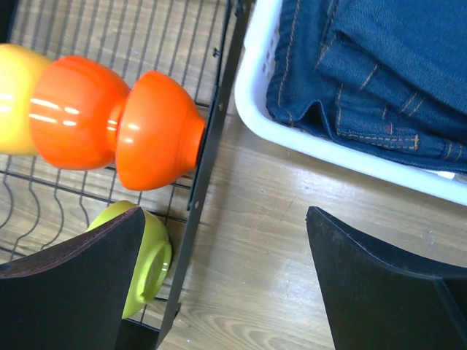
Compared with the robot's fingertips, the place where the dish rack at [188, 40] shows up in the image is higher.
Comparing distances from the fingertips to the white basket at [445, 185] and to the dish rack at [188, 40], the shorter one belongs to the white basket.
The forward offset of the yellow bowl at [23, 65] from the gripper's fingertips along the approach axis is 6 inches.
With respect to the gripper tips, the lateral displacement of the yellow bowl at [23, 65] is 7 inches left.
